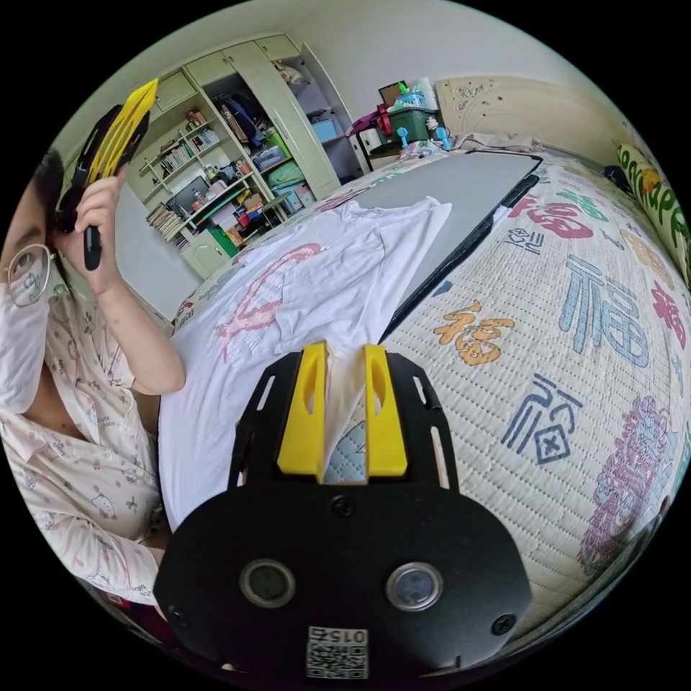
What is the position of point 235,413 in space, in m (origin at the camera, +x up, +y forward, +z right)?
(-0.103, 0.309, -0.189)

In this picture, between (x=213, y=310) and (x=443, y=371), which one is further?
(x=213, y=310)

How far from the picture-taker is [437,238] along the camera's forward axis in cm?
34.6

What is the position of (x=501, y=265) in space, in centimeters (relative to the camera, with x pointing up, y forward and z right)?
(15.0, 27.1, 26.6)

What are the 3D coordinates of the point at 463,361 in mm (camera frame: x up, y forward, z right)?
(-11, 226, 143)

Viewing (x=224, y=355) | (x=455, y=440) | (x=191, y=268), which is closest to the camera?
(x=455, y=440)

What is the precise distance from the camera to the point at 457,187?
47.9 centimetres

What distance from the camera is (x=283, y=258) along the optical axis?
59.3 cm

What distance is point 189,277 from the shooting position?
113.06 inches

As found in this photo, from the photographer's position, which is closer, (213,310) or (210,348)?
(210,348)

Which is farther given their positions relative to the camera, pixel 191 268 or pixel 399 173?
pixel 191 268

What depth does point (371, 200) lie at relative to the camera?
0.65 meters

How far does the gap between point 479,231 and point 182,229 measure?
381.4 centimetres

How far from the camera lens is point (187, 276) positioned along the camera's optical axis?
2843 millimetres

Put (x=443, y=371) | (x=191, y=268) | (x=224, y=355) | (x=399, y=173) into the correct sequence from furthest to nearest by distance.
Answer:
(x=191, y=268), (x=399, y=173), (x=224, y=355), (x=443, y=371)

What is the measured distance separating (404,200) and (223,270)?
1.06 meters

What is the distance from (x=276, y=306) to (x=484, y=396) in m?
0.42

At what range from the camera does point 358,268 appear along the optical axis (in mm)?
379

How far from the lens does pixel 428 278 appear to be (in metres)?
0.30

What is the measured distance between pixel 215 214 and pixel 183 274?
1193 millimetres

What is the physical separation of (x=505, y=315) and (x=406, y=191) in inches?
25.59

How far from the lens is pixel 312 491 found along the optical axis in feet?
0.16

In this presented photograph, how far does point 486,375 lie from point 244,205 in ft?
13.65
